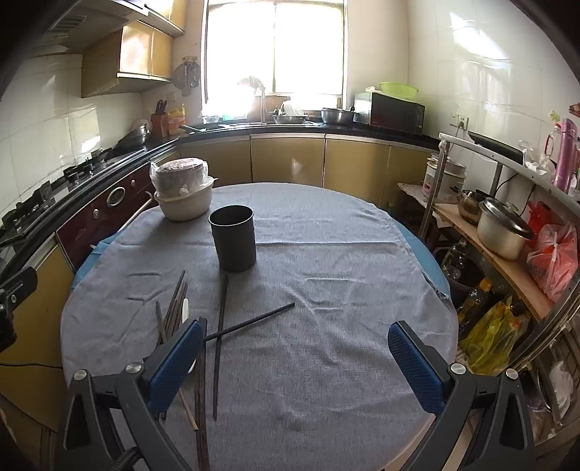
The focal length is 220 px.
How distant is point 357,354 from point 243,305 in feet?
0.63

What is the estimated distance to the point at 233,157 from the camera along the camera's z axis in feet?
3.81

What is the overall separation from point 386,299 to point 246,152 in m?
1.12

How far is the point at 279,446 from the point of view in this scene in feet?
0.59

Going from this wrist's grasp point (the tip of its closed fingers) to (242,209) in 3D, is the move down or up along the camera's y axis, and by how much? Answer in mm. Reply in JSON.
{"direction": "up", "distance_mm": 122}

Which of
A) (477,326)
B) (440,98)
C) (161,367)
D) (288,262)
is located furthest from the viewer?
(440,98)

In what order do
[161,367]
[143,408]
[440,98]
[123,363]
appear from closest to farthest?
[143,408] < [161,367] < [123,363] < [440,98]

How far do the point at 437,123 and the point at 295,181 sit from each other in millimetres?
1139

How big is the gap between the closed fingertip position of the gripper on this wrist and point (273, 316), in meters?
0.21

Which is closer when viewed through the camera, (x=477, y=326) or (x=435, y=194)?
(x=477, y=326)

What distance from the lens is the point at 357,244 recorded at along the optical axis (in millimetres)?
489

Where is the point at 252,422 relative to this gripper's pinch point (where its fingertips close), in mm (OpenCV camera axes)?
(-49, 158, 73)

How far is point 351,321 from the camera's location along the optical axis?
1.064 ft

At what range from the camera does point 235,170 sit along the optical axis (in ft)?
3.97

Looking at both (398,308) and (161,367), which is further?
(398,308)

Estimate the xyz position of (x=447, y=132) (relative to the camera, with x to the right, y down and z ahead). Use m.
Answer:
(1.036, -0.829, 1.067)

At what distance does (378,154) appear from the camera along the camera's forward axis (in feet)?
3.97

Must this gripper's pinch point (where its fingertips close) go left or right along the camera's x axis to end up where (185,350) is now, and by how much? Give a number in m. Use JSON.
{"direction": "left", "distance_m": 0.051}

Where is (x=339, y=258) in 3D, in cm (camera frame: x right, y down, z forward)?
(9.3, 0.5, 44.9)

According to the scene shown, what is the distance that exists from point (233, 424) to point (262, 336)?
0.14 meters

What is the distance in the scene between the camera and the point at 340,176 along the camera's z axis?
1294 millimetres

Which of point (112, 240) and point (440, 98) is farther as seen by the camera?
point (440, 98)

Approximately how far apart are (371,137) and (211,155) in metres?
0.96

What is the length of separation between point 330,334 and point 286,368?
8.3 centimetres

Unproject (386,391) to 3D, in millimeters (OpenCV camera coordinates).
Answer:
(119, 175, 231)

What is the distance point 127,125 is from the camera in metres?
1.10

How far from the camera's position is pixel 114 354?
24.2 centimetres
